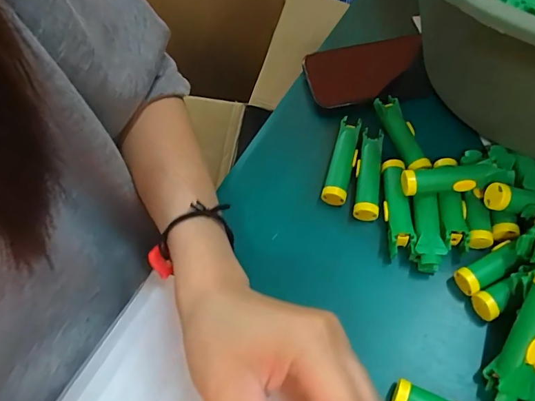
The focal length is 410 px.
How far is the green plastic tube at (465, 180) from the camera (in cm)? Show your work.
Edge pixels: (401, 184), (513, 172)
True span ≈ 8.6 cm
Span in pixels = √((513 - 401)² + (184 - 172)²) = 113 px
Distance = focal length · true span / span in pixels = 410 · 8.6 / 113 = 31.2 cm
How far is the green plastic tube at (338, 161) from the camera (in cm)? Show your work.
Edge pixels: (358, 120), (335, 206)
True span ≈ 7.5 cm
Span in pixels = √((358 - 335)² + (206 - 120)²) = 89 px
Distance = focal length · true span / span in pixels = 410 · 7.5 / 89 = 34.6 cm
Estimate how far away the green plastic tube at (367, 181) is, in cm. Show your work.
Edge pixels: (366, 129), (361, 220)
True span ≈ 7.5 cm
Span in pixels = √((366 - 361)² + (220 - 129)²) = 91 px
Distance = focal length · true span / span in pixels = 410 · 7.5 / 91 = 33.8 cm
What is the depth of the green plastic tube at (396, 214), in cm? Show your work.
Edge pixels: (390, 159), (402, 247)
True span ≈ 6.9 cm
Span in pixels = √((402 - 390)² + (247 - 159)²) = 89 px
Distance = focal length · true span / span in pixels = 410 · 6.9 / 89 = 31.8 cm
